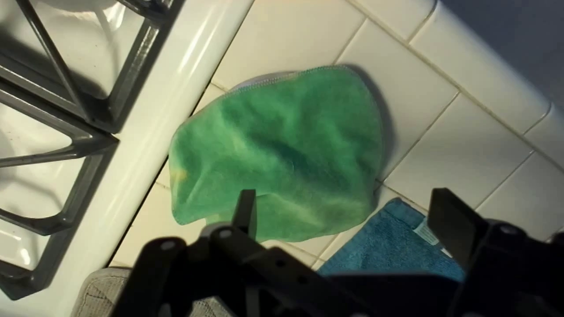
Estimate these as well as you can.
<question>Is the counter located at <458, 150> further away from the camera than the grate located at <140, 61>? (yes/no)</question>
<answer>yes</answer>
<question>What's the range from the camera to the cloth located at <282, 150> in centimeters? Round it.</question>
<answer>25 cm</answer>
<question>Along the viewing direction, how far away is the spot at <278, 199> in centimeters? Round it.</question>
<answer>27 cm</answer>
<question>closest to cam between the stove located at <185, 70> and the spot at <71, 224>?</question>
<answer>the stove located at <185, 70></answer>
